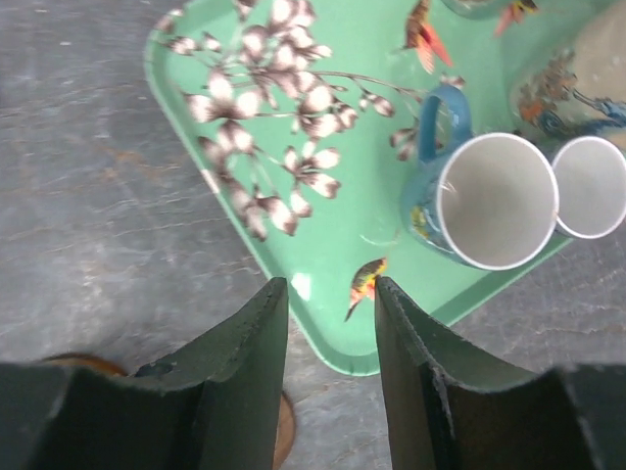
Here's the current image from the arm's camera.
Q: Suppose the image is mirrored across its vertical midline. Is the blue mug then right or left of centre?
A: Left
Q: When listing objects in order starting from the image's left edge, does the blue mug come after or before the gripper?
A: After
